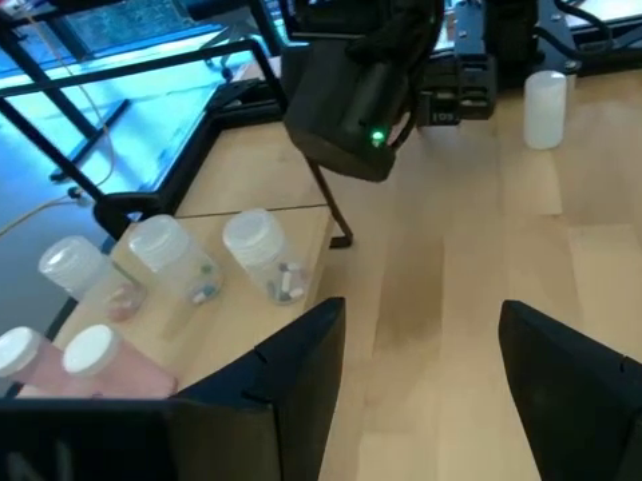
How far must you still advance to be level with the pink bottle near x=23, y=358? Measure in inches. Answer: 3.8 inches.
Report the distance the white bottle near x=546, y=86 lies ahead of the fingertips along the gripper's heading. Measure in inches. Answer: 10.8 inches.
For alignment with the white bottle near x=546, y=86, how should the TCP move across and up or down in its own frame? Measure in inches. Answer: Right by 4.7 inches, up by 2.2 inches.
